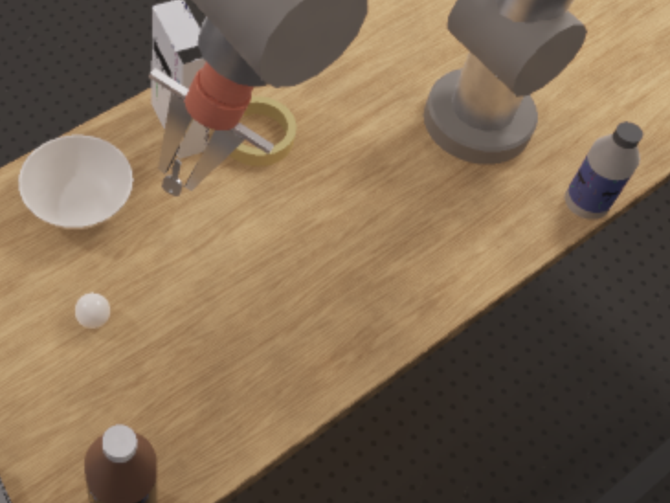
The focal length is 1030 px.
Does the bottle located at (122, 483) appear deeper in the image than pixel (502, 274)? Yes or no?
No.
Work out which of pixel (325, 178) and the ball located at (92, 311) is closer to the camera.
ball located at (92, 311)
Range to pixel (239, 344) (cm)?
117
